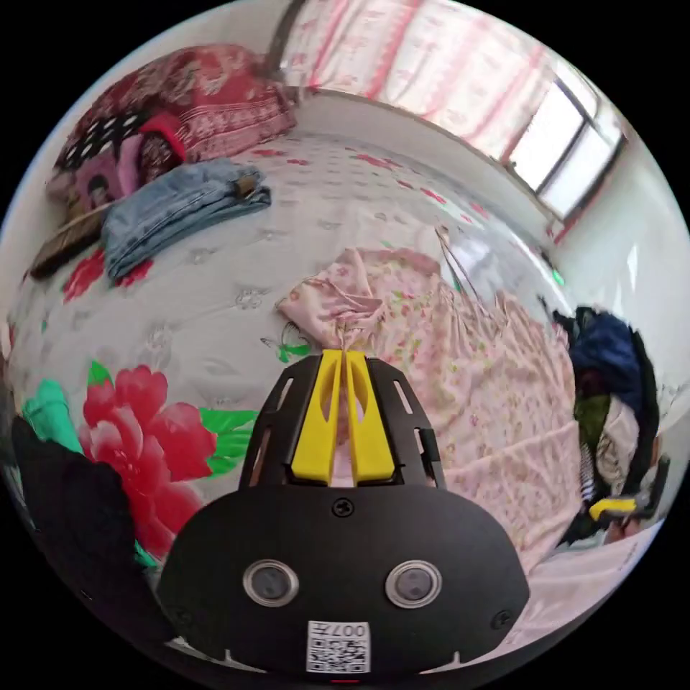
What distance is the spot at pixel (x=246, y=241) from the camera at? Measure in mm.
275

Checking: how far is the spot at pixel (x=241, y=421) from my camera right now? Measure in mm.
168

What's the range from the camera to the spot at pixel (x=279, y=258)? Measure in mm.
275

